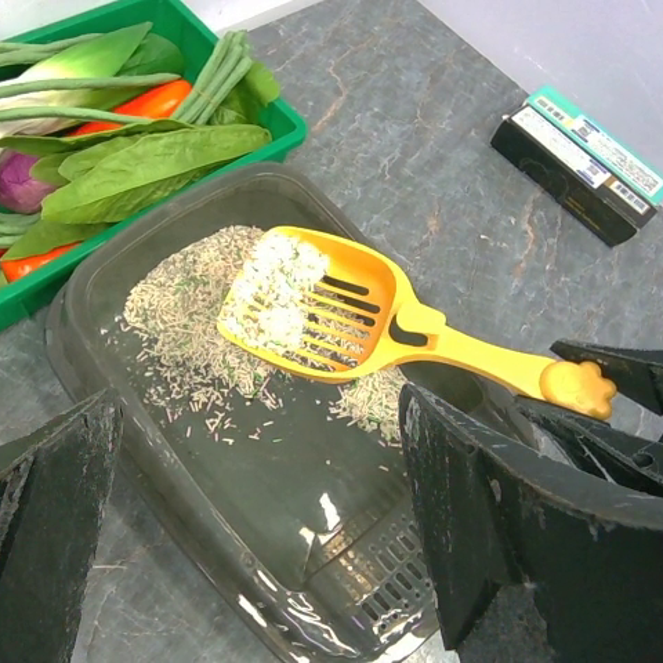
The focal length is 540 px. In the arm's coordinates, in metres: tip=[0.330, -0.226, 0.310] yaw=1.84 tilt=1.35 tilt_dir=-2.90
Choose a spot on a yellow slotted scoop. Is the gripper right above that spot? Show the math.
Yellow slotted scoop: at (363, 293)
Going straight down, the gripper lands at: (222, 520)
Offset right in the picture ≈ 0.089 m
Offset up in the picture ≈ 0.141 m
Picture right, in the arm's axes = (cos(yaw), sin(yaw)) = (cos(1.84), sin(1.84)) = (-0.266, 0.964)
Picture up, in the arm's axes = (-sin(yaw), cos(yaw)) = (-0.964, -0.266)
Move = offset right · picture right + offset up · picture up = 0.089 · (-0.266, 0.964) + 0.141 · (-0.964, -0.266) = (-0.160, 0.048) m
Target = tip + move = (0.330, -0.226) + (-0.160, 0.048) = (0.170, -0.178) m
Distance to move = √((-0.160)² + 0.048²) = 0.167 m
Lined up (within 0.02 m)? 0.167 ≥ 0.02, so no
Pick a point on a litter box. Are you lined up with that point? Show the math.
Litter box: at (336, 593)
Going straight down, the gripper lands at: (222, 520)
Offset right in the picture ≈ 0.073 m
Offset up in the picture ≈ -0.041 m
Picture right, in the arm's axes = (cos(yaw), sin(yaw)) = (cos(1.84), sin(1.84)) = (-0.266, 0.964)
Picture up, in the arm's axes = (-sin(yaw), cos(yaw)) = (-0.964, -0.266)
Move = offset right · picture right + offset up · picture up = 0.073 · (-0.266, 0.964) + (-0.041) · (-0.964, -0.266) = (0.020, 0.081) m
Target = tip + move = (0.330, -0.226) + (0.020, 0.081) = (0.350, -0.145) m
Distance to move = √(0.020² + 0.081²) = 0.083 m
Lined up (within 0.02 m)? 0.083 ≥ 0.02, so no
